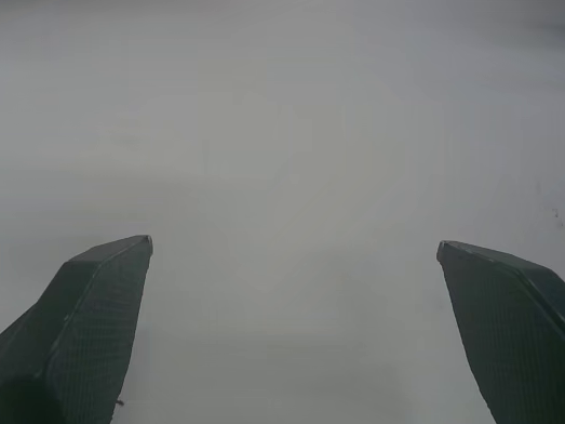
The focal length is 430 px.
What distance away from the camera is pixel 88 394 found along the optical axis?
0.211ft

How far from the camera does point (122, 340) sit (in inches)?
3.12

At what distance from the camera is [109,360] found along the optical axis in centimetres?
7.3

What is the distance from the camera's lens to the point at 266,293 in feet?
0.400

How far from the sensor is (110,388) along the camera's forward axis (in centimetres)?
7.3

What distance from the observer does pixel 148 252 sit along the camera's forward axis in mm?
95

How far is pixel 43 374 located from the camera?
55mm

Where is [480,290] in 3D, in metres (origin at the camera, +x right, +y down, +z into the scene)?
(0.039, 0.015, 0.084)

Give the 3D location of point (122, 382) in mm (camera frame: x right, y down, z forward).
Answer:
(-30, 32, 78)

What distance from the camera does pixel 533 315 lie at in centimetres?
6.9

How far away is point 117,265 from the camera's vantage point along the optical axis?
7.7 cm

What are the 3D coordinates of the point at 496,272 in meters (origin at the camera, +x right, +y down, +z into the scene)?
(0.039, 0.011, 0.078)
